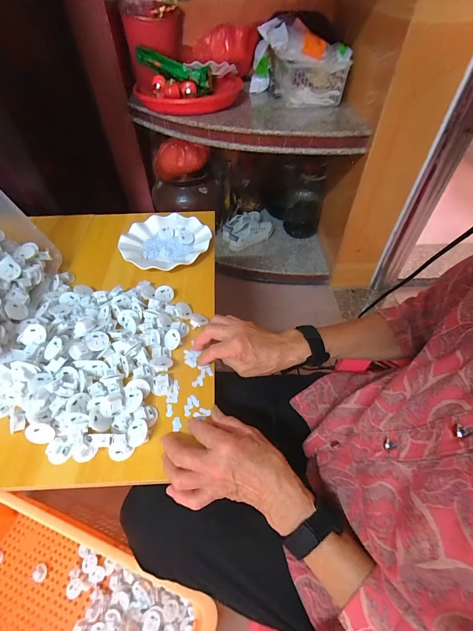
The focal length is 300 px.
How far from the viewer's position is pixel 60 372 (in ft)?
1.408

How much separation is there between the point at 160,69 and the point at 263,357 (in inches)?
41.24

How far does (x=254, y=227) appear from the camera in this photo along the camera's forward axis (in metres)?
1.338

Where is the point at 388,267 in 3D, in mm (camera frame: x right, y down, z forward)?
(604, -192, 1192)

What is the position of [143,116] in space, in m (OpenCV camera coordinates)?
(-0.322, -0.684, 1.037)

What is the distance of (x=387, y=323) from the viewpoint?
0.423m

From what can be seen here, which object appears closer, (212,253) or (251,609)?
(251,609)

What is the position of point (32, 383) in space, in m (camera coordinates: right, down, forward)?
(-0.282, 0.094, 0.416)

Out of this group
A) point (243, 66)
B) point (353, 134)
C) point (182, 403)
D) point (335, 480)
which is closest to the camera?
point (335, 480)

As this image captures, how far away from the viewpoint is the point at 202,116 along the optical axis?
923 mm

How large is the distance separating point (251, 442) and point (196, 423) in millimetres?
76

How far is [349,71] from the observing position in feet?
2.945

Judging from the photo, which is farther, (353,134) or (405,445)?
(353,134)

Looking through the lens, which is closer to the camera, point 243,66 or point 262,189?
point 243,66

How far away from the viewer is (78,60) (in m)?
0.849

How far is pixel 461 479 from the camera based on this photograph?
0.695 feet

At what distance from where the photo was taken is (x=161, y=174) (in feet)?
3.934

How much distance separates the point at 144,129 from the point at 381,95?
826 millimetres

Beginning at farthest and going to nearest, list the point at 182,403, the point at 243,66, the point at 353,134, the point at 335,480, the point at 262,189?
1. the point at 262,189
2. the point at 243,66
3. the point at 353,134
4. the point at 182,403
5. the point at 335,480

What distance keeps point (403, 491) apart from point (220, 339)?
0.269 m

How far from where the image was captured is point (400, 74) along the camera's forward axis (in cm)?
67.3

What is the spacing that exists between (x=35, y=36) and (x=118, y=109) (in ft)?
0.945

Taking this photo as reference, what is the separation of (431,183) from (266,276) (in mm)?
638
